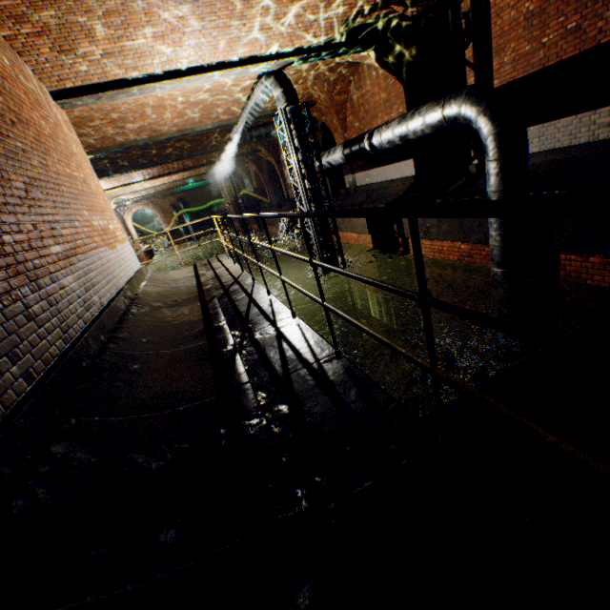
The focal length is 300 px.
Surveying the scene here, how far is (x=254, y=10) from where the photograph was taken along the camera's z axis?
5824 mm

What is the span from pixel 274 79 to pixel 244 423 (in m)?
8.82

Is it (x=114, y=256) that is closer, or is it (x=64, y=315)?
(x=64, y=315)

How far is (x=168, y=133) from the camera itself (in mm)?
11086

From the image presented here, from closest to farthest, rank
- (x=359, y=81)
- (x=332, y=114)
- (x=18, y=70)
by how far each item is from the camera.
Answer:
(x=18, y=70)
(x=359, y=81)
(x=332, y=114)

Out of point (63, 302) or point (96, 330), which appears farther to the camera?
point (96, 330)

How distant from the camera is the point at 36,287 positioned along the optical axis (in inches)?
112

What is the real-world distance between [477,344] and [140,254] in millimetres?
24421

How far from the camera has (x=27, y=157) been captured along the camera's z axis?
3.78 m

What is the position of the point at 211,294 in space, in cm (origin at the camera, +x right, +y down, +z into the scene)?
(-174, -18, 564)

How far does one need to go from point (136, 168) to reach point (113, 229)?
10.7 m

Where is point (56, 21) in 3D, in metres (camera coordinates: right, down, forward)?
(-3.83, -4.37, 4.70)

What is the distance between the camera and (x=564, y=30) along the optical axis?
5.80m

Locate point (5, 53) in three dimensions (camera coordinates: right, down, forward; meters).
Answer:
(-4.42, -3.70, 4.50)

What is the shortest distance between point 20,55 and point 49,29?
80 centimetres

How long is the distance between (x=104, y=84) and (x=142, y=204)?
34950mm

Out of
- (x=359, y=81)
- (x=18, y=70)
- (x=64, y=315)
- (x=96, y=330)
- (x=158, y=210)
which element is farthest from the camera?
(x=158, y=210)

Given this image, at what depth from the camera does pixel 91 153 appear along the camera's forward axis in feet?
34.3

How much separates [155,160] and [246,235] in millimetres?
10384

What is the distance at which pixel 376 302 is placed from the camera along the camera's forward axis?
12039 mm

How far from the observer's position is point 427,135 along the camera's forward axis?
654cm

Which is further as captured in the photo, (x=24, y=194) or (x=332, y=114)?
(x=332, y=114)

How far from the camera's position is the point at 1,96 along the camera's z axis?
148 inches
